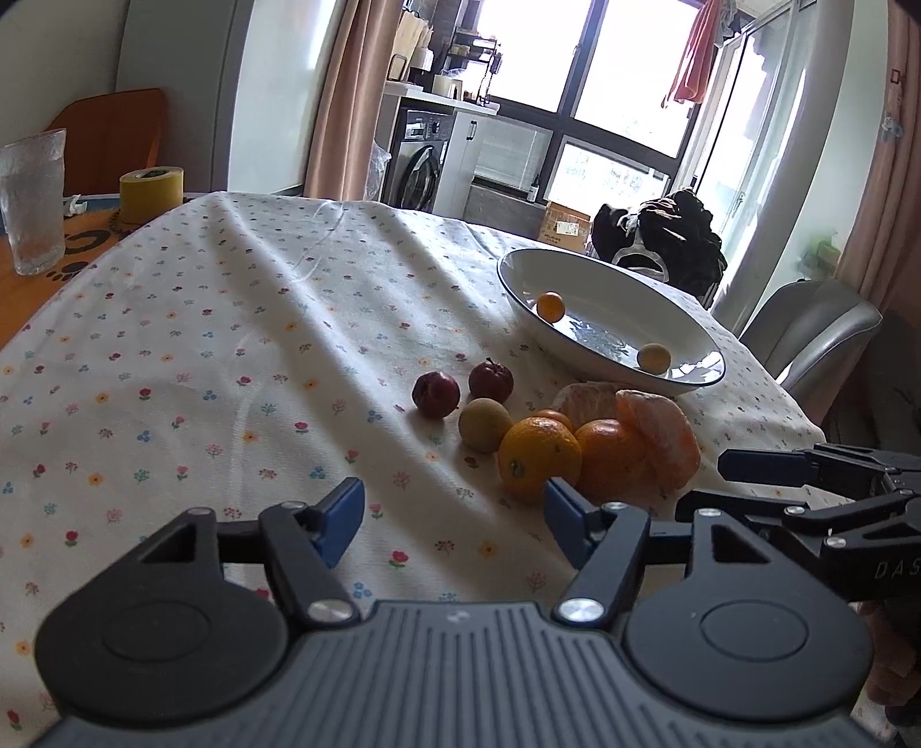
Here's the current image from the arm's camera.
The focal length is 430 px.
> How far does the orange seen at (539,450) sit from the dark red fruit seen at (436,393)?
6.3 centimetres.
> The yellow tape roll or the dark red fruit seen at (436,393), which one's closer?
The dark red fruit.
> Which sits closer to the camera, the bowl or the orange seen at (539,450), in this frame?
The orange.
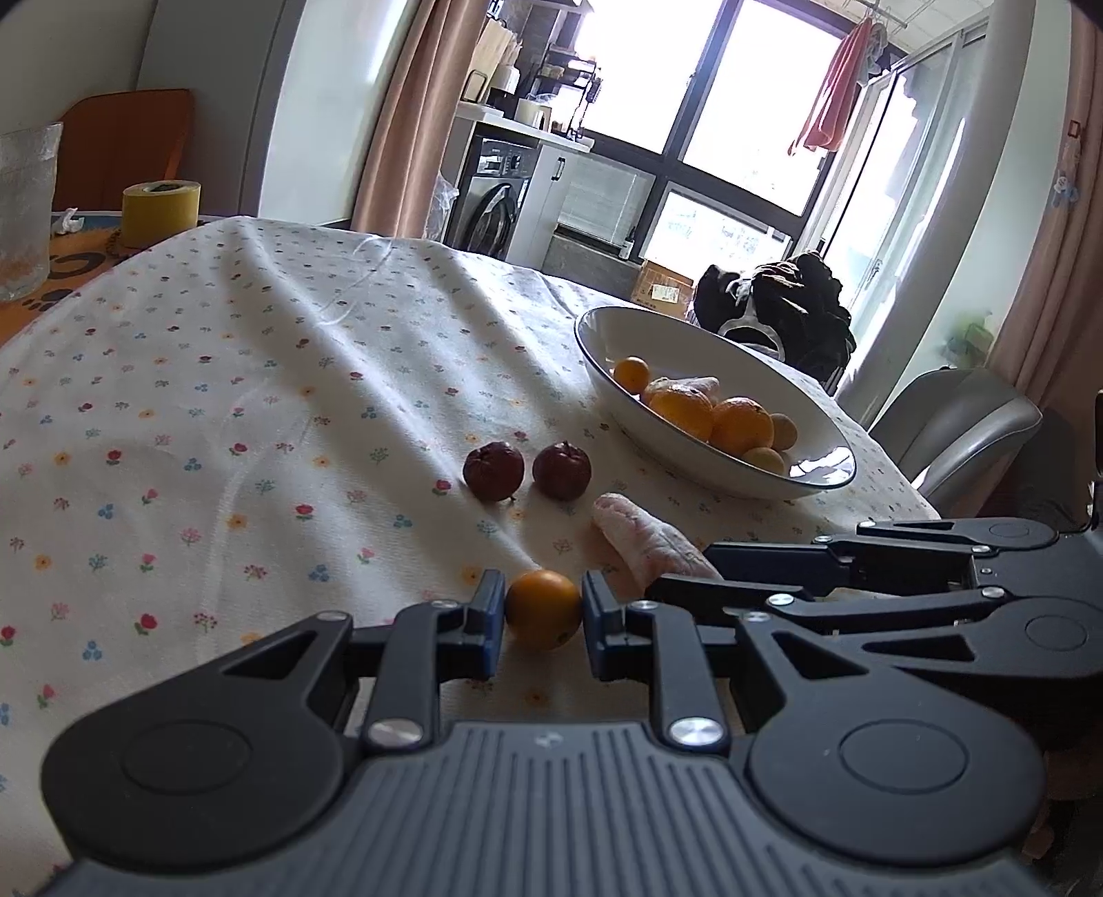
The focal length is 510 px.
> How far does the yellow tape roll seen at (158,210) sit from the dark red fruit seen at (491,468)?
39.6 centimetres.
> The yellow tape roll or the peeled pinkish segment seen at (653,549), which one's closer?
The peeled pinkish segment.
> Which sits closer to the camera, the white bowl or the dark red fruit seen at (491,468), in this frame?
The dark red fruit.
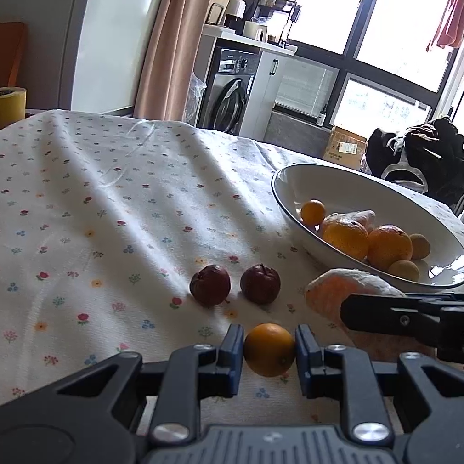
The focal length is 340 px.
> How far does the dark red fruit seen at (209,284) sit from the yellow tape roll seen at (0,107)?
39.5 centimetres.
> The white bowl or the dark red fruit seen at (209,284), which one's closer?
The dark red fruit.
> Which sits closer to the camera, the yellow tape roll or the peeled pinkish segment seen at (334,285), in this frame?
The peeled pinkish segment.
